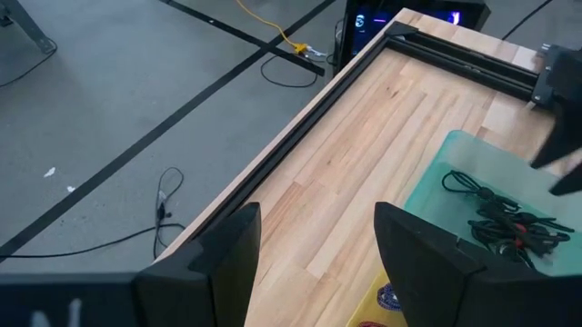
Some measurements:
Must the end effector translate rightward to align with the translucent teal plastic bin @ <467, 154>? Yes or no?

Yes

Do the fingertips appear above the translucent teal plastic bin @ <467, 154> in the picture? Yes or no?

No.

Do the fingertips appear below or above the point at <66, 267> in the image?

The fingertips appear above the point at <66, 267> in the image.

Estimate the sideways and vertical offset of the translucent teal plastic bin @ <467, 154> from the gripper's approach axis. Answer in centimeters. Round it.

Go 27 cm to the right and 9 cm down.

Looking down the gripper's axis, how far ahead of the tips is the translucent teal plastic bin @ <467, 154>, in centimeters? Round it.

Roughly 35 cm ahead of the tips.

